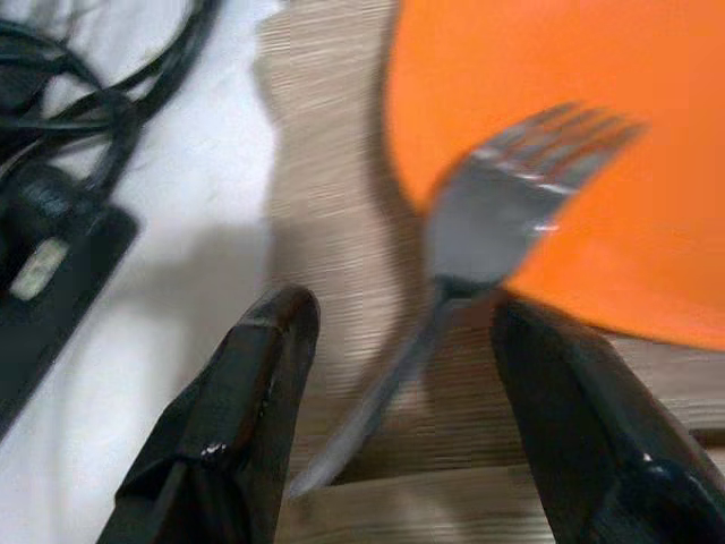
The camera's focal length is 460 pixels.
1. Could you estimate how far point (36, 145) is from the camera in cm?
24.0
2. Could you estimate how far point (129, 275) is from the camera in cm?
19.4
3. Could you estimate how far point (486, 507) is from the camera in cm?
9.0
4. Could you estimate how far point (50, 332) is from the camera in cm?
18.9
